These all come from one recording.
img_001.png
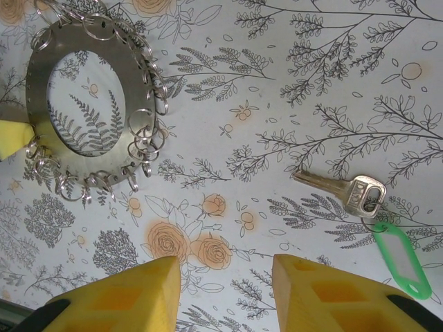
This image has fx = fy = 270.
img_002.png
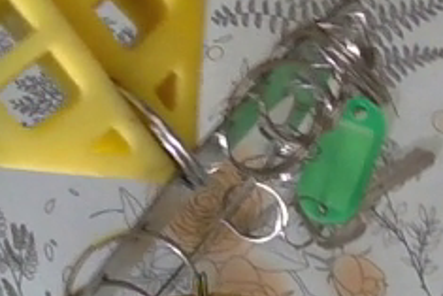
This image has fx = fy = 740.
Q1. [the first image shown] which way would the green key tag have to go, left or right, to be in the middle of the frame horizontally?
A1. left

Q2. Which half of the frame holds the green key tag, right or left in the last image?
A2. right

